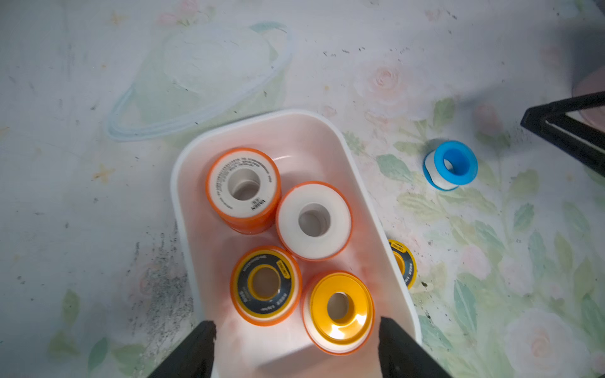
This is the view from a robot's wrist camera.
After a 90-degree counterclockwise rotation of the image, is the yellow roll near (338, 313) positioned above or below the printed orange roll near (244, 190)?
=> Above
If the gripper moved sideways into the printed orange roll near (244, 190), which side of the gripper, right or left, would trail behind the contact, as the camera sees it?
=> Right
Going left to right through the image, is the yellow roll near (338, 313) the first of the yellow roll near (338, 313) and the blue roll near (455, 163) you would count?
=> Yes
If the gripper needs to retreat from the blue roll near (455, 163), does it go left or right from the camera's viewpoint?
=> Left
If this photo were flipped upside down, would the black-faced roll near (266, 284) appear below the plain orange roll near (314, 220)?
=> No
